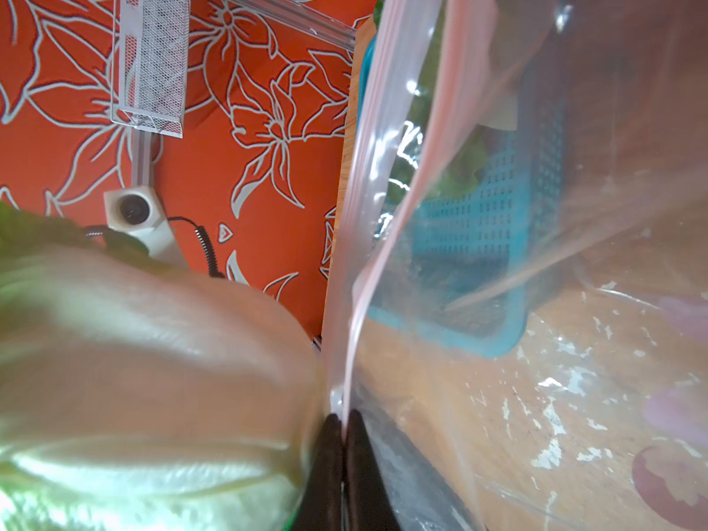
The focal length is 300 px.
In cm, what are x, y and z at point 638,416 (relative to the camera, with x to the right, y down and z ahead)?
(20.9, 10.3, 22.7)

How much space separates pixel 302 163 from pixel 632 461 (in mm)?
727

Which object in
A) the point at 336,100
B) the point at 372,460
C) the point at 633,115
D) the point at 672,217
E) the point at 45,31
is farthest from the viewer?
the point at 336,100

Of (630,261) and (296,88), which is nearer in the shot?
(630,261)

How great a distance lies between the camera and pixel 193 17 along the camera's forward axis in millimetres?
599

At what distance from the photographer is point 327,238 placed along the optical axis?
0.811 m

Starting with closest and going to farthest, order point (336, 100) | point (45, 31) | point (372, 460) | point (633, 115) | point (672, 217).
point (372, 460) < point (672, 217) < point (633, 115) < point (45, 31) < point (336, 100)

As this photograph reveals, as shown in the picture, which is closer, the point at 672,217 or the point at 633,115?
the point at 672,217

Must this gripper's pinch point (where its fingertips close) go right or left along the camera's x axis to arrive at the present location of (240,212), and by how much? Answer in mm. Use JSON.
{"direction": "left", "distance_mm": 272}

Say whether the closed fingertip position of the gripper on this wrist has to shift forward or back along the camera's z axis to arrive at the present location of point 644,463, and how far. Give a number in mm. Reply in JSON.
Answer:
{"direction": "forward", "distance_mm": 129}

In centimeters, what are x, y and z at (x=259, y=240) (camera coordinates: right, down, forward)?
(-23.6, -5.8, 73.3)

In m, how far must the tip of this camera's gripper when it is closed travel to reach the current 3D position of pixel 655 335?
0.251

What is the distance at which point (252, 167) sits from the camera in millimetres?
699

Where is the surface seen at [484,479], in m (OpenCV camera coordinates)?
(0.142, 0.216, 0.333)

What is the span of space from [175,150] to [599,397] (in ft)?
2.520

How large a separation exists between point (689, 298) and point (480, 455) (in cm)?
23.3

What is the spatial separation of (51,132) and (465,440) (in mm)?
827

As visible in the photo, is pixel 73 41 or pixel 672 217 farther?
pixel 73 41

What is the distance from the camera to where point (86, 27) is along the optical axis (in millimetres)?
524

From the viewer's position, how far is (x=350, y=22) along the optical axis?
2.261 ft

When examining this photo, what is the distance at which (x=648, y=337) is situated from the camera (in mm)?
224

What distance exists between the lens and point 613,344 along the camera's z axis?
9.46 inches

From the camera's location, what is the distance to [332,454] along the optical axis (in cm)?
7.6

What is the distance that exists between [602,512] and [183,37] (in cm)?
80.3

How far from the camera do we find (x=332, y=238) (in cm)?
81.6

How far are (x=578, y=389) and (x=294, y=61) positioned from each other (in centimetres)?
78.4

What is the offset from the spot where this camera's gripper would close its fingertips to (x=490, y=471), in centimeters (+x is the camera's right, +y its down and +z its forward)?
(14.8, 15.7, 23.2)
